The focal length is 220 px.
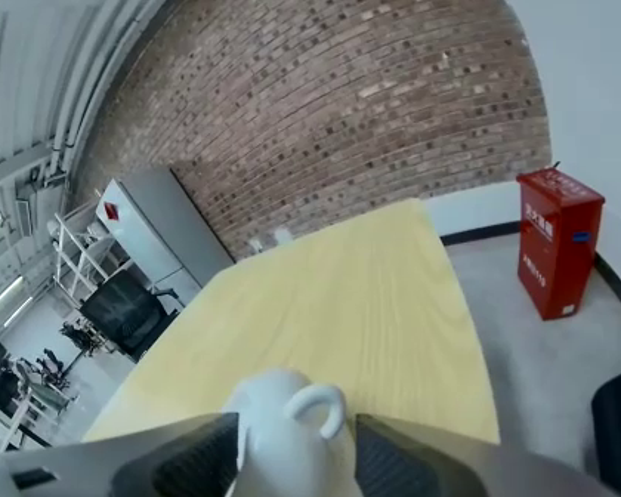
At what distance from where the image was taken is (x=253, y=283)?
43.2 centimetres

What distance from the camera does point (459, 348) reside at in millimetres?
146

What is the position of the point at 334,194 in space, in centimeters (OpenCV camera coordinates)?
(16.6, -37.1, 155.5)

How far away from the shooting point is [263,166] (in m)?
1.58

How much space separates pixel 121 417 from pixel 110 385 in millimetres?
3726

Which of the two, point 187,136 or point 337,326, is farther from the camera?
point 187,136

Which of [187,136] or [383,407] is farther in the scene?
[187,136]

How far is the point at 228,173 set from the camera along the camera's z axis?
5.482 feet

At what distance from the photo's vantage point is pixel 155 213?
1.48m

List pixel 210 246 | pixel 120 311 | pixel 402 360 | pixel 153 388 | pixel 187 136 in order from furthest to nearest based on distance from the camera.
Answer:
1. pixel 210 246
2. pixel 187 136
3. pixel 120 311
4. pixel 153 388
5. pixel 402 360

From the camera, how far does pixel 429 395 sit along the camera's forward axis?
12.4cm

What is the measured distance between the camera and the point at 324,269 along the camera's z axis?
35.3 cm

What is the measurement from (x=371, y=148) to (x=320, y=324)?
1356 mm

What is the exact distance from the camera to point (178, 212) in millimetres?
1678

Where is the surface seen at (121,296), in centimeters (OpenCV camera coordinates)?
(-135.8, 28.0, 127.3)

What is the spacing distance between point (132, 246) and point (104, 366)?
11.321ft

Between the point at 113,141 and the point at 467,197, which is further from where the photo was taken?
the point at 113,141

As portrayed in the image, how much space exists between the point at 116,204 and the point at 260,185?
1081mm

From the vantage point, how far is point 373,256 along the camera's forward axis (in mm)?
320

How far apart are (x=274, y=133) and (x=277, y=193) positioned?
411 millimetres

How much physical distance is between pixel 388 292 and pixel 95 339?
614.1cm

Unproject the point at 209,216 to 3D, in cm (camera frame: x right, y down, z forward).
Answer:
(-90.1, -31.3, 193.0)

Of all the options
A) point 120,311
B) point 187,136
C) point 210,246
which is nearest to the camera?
point 120,311
